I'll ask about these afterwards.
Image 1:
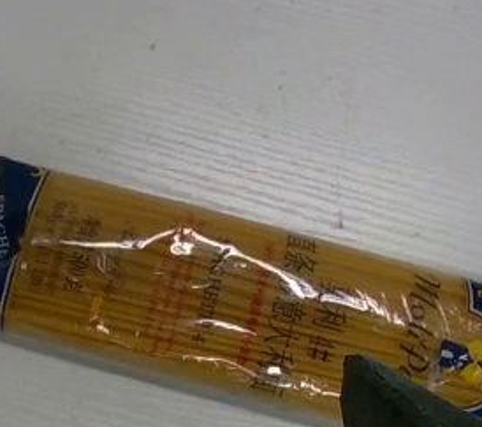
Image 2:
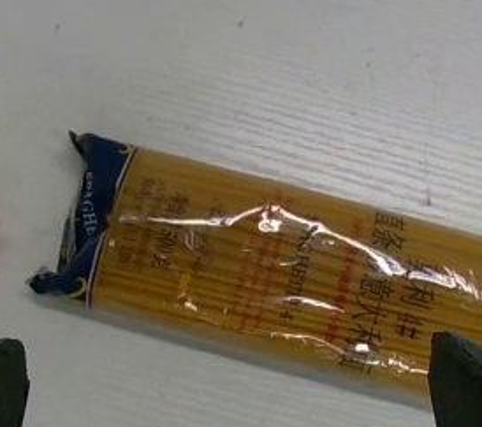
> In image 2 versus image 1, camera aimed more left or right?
Left.
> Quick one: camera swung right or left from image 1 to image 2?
Left.
